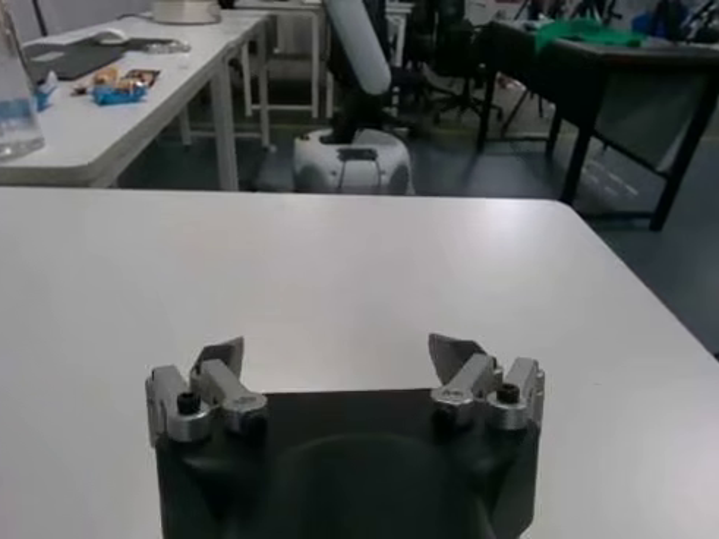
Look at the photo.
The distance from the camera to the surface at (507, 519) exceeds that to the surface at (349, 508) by 31 mm.
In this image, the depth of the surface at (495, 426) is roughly 163 mm.
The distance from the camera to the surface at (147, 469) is 294 mm.
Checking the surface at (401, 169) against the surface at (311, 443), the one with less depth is the surface at (311, 443).
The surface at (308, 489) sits 130 mm from the camera.
